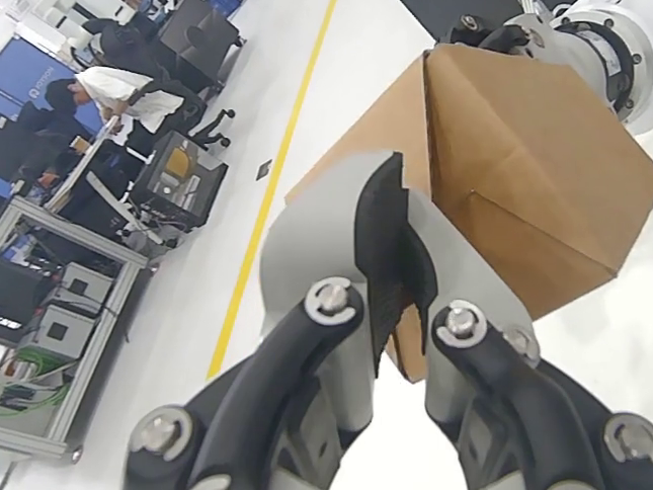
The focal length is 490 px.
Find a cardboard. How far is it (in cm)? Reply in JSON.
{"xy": [509, 144], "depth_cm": 13.4}
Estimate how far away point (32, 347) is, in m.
2.505
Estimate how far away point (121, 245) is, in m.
2.996
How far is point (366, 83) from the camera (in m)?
2.481
